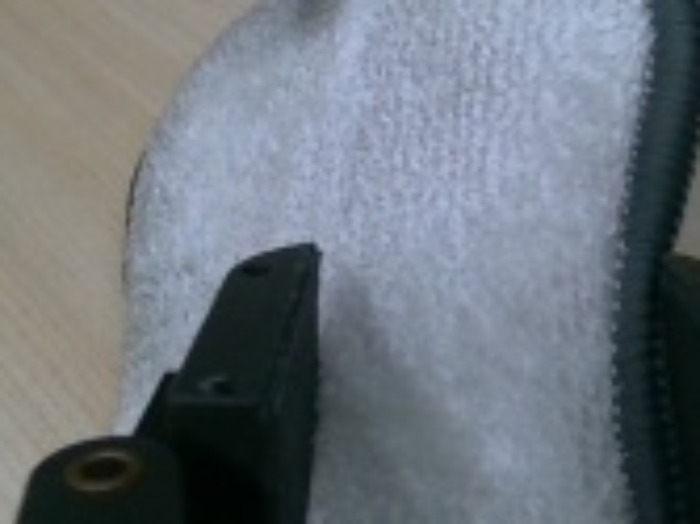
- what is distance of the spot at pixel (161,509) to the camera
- 0.064 m
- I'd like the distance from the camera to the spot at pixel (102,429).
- 0.147 m
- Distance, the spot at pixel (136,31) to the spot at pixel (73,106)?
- 0.020 m
